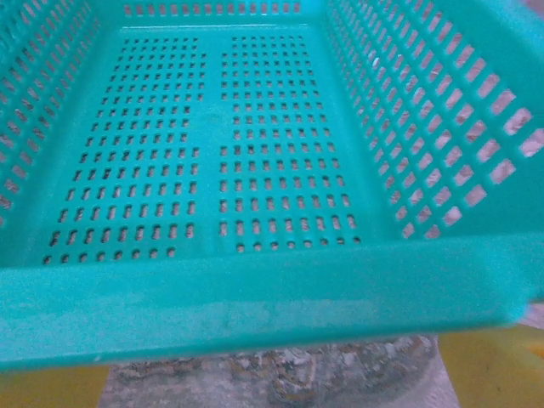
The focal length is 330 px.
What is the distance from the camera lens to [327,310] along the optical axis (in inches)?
2.24

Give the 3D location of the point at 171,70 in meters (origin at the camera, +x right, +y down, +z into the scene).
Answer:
(-0.085, -0.112, 0.275)

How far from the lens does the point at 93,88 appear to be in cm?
25.6

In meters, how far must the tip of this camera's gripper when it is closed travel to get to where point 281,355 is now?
0.062

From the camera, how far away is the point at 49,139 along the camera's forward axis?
0.688 feet

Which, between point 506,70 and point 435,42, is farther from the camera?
point 435,42

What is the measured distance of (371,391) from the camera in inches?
5.48

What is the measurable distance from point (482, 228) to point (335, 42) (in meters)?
0.220

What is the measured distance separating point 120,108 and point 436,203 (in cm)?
22.1

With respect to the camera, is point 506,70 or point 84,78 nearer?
point 506,70

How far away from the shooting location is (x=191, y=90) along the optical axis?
0.849ft

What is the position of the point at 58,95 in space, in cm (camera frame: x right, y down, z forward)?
(-14.8, -7.5, 22.7)

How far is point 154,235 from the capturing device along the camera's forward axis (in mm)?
182

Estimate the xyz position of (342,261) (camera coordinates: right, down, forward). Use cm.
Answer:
(1.3, 1.1, 6.2)

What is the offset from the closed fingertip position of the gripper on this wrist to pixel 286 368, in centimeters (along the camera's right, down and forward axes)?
(0.5, 3.6, 5.1)

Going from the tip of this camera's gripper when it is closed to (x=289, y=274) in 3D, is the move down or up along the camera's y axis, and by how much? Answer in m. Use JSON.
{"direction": "up", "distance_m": 0.023}

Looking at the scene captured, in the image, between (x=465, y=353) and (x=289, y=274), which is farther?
(x=465, y=353)

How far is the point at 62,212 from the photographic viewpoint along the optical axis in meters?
0.189

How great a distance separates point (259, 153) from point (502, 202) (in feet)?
0.469

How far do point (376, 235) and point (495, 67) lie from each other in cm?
9.6

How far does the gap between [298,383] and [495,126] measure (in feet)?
0.412

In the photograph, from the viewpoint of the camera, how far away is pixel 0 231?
165 mm

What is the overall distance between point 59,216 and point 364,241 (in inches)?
6.71

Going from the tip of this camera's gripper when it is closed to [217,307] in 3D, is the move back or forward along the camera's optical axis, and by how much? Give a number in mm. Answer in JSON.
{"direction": "back", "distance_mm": 37}

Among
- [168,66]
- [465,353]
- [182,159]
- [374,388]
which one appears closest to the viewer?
[465,353]

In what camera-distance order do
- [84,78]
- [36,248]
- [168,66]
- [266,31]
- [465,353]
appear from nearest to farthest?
1. [465,353]
2. [36,248]
3. [84,78]
4. [168,66]
5. [266,31]

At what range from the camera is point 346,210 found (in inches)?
7.59
